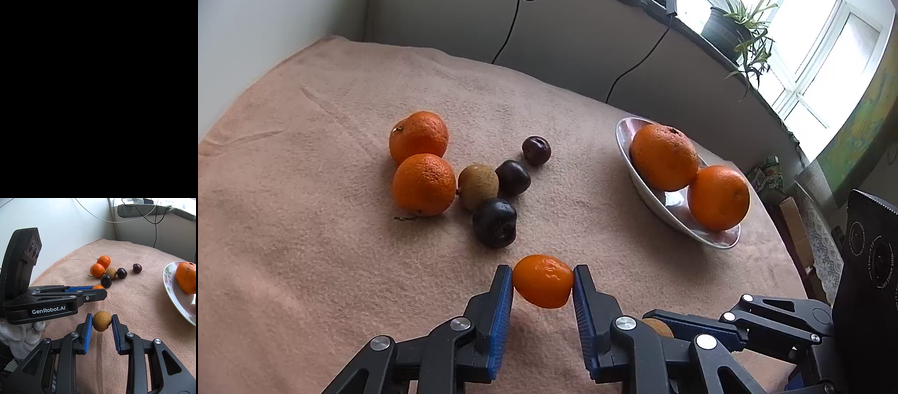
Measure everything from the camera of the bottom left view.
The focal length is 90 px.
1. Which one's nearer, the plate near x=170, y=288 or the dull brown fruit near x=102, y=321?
The dull brown fruit
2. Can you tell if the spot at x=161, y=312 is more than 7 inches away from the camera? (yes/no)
No
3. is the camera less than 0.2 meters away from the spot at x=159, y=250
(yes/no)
No
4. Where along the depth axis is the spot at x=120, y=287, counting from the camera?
192 millimeters
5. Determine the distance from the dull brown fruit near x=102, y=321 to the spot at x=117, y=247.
311 millimeters
